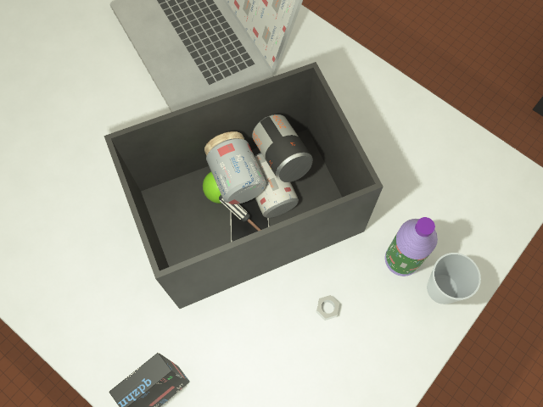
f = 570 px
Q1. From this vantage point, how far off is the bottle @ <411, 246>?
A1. ~943 millimetres.

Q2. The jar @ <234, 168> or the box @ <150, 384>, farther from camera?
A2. The jar.

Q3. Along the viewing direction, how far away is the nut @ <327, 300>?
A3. ~1044 millimetres.

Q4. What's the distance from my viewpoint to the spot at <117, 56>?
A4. ~1269 millimetres.

